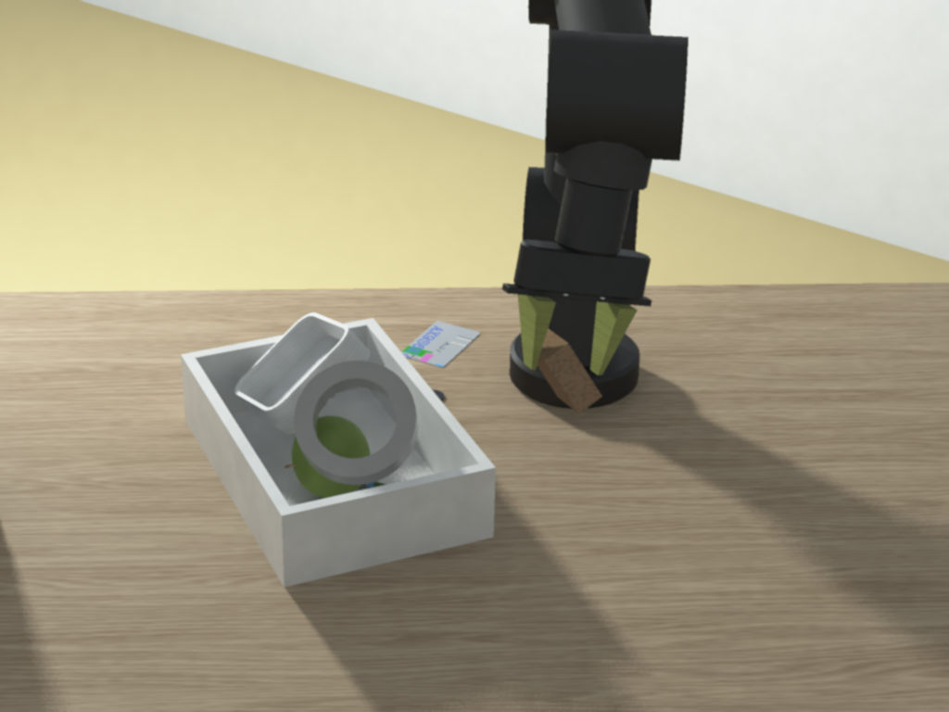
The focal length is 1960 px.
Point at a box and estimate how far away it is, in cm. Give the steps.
Pixel: (566, 374)
Opposite edges: (544, 341), (587, 407)
Size in the image = √((587 - 544)² + (407 - 341)²) = 79 px
Physical size ≈ 6.7 cm
Distance from the camera = focal length · physical size / size in the image = 1960 · 6.7 / 79 = 166.2 cm
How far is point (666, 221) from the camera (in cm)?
432.9
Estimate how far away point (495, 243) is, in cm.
421.6
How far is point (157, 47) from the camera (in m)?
5.199
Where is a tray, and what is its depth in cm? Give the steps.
Pixel: (296, 366)
Opposite edges: (256, 415), (346, 326)
Size in the image = √((346 - 256)² + (415 - 326)²) = 127 px
Physical size ≈ 11.8 cm
Distance from the camera = focal length · physical size / size in the image = 1960 · 11.8 / 127 = 182.1 cm
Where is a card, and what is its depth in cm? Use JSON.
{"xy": [439, 344], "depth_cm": 208.3}
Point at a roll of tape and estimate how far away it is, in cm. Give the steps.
Pixel: (326, 390)
Opposite edges: (301, 450), (411, 394)
Size in the image = √((411 - 301)² + (450 - 394)²) = 123 px
Physical size ≈ 11.0 cm
Distance from the camera = focal length · physical size / size in the image = 1960 · 11.0 / 123 = 175.3 cm
